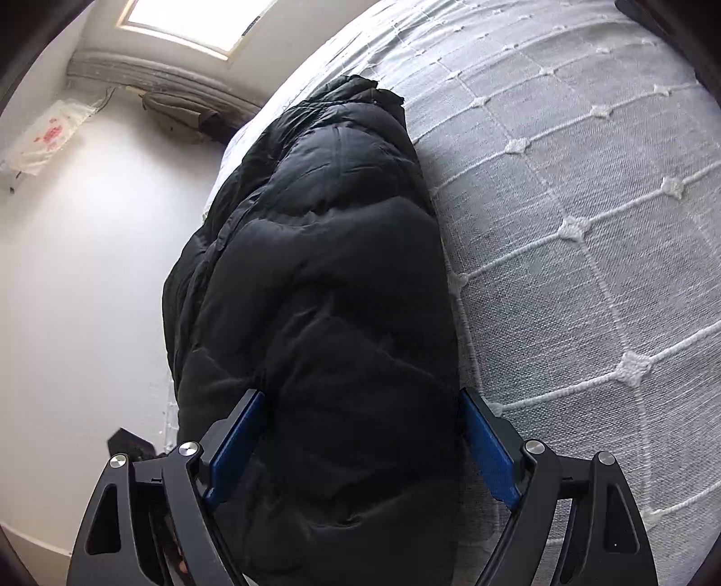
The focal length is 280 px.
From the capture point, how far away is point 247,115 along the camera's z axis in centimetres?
180.5

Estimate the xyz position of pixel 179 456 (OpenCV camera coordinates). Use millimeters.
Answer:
(-55, 43, 61)

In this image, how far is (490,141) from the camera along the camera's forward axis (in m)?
0.148

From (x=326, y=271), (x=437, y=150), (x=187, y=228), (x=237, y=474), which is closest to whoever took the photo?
(x=237, y=474)

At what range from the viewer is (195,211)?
1761mm

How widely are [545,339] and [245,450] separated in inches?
5.24

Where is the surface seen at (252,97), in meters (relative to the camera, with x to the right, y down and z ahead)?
(-0.964, -1.891, 1.740)

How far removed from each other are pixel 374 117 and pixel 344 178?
0.064m

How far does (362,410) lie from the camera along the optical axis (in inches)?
3.76

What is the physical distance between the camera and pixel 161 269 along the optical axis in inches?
56.84

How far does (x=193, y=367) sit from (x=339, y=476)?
0.318 ft

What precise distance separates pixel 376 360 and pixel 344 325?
1.8 cm

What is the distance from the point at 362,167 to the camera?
4.65 inches

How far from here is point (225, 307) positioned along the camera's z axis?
0.411ft

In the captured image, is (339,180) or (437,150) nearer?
(339,180)

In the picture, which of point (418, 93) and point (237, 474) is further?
point (418, 93)

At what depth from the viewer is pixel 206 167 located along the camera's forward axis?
1.933 meters
